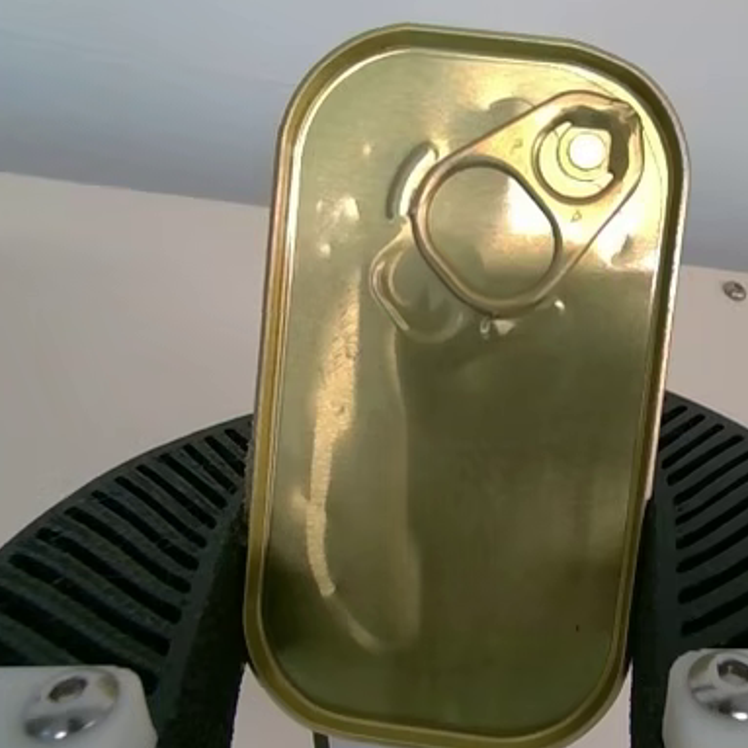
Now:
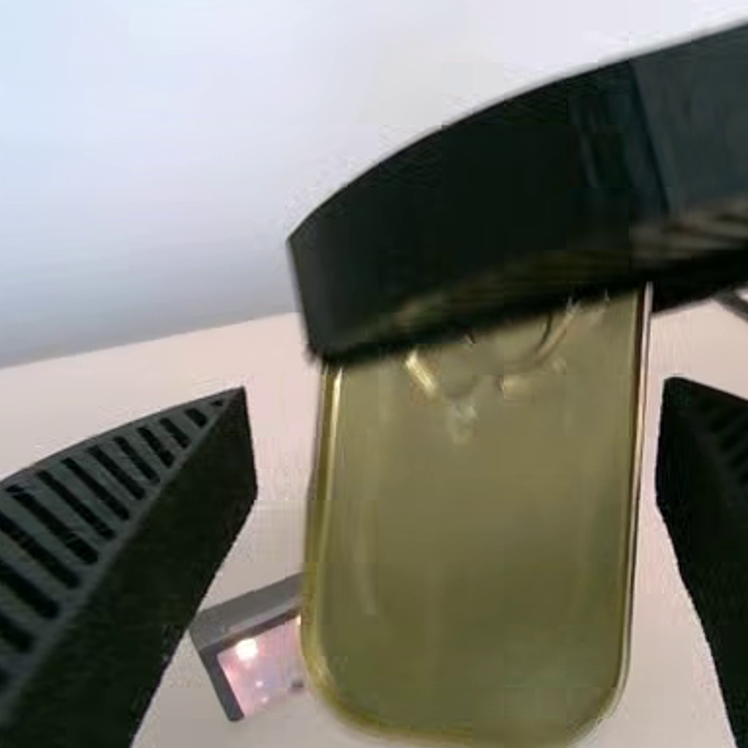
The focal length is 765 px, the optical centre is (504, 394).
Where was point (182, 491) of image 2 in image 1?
on the gripper
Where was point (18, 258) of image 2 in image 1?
[246, 77]
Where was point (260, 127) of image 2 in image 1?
[581, 15]
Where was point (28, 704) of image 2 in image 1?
on the gripper
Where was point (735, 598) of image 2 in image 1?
on the gripper
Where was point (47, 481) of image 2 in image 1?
on the gripper
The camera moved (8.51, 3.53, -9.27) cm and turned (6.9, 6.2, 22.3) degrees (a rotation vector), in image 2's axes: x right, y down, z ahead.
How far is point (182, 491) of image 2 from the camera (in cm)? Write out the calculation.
Match in image 1: it moves with the camera, so can't triangulate
Depth by eye ≈ 10.9 cm
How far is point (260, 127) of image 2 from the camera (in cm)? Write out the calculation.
Match in image 1: (581, 15)
Lens distortion: small
Corrected for the turn = (581, 15) rotated by (-6.9, -6.2, -22.3) degrees = (373, 135)
Disparity in x = 373 - 260 = 113 px
Pixels from centre = 373 - 504 = -131 px
Depth = (focal length * move right - pixels from centre * move ahead) / disparity = (765 * 8.51 - (-131) * (-9.27)) / 113 = (6510.15 - 1214.37) / 113 = 5295.78 / 113 = 46.9 cm
